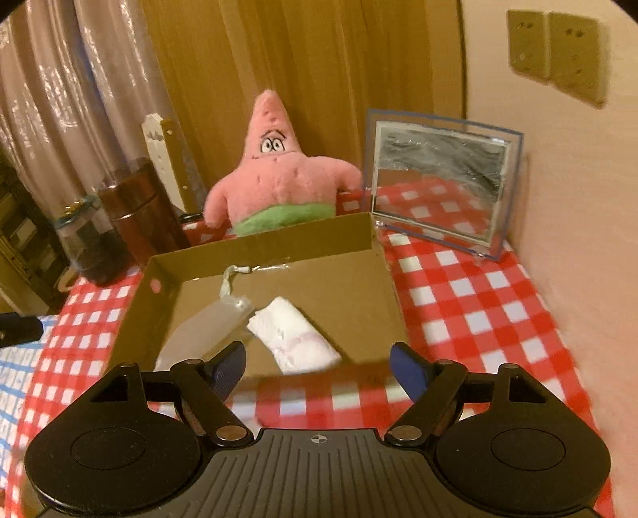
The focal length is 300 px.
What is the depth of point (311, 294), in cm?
38.1
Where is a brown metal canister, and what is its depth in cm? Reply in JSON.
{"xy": [140, 207], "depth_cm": 39.4}
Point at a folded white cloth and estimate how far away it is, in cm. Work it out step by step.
Position in the image: (295, 335)
Edges: (274, 359), (311, 324)
Span in the image = √((311 − 274)² + (359 − 324)²) = 51 px
Physical span ≈ 5.5 cm
Depth = focal length × physical span / span in the image = 300 × 5.5 / 51 = 32.4 cm
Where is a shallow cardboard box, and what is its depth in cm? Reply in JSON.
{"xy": [351, 230], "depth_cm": 39.8}
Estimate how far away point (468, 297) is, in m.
0.333
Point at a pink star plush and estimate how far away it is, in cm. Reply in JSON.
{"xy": [275, 179], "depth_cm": 37.5}
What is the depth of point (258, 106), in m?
0.402
